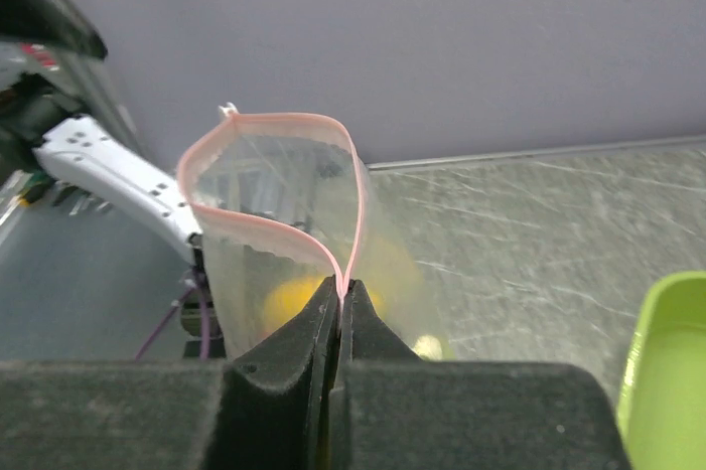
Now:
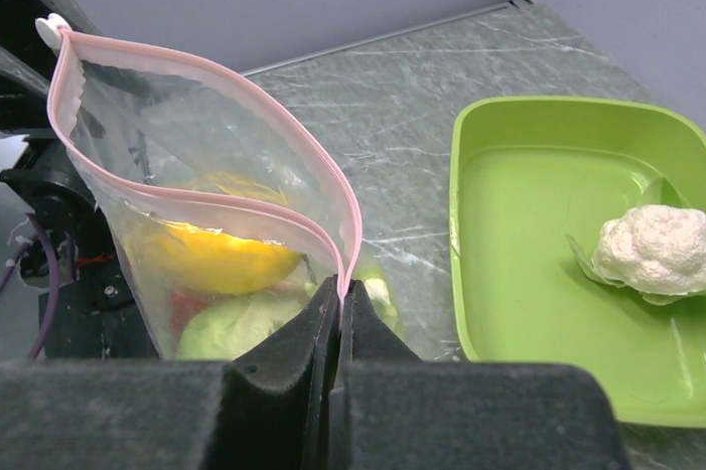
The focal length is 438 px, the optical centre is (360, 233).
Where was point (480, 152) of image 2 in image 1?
[673, 327]
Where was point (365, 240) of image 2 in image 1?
hidden
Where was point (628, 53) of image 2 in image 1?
out of view
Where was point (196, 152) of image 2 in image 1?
hidden
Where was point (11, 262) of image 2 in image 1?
[176, 302]
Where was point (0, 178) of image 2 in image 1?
[189, 241]
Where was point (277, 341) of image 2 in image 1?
on the gripper
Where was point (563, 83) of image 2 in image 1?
out of view
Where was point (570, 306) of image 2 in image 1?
out of view
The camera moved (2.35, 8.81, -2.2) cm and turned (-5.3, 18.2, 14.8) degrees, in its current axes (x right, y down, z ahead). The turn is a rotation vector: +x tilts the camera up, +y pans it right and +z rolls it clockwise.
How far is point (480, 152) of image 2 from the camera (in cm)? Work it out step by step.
Same point in image 1: (673, 327)
Lens distortion: small
Corrected for the turn = (673, 327) rotated by (5.3, -18.2, -14.8) degrees = (503, 221)
Parallax in y = 221 - 152 = 69 px
Pixels from centre = 221 - 233 = -12 px
Depth = (focal length · move down - pixels from centre · move ahead) / parallax = (438 · 8.81 - (-12) · (-2.2)) / 69 = (3858.78 - 26.4) / 69 = 3832.38 / 69 = 55.5 cm
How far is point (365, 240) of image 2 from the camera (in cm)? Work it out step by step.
Same point in image 1: hidden, so can't triangulate
Depth by eye ≈ 50.9 cm
